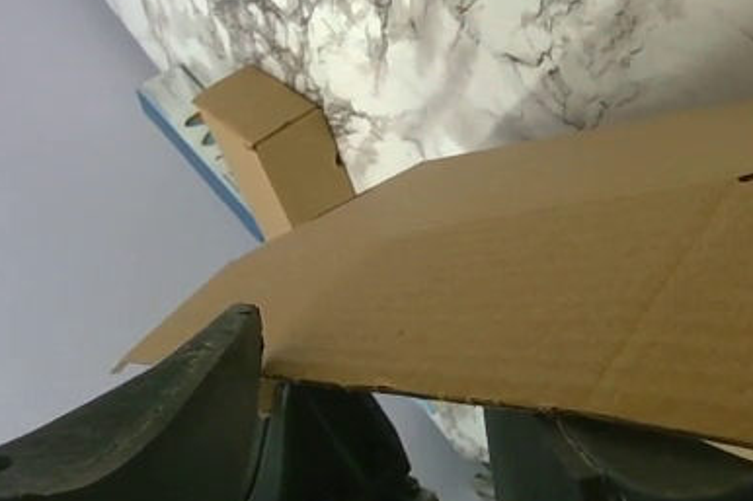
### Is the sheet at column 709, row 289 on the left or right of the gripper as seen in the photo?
right

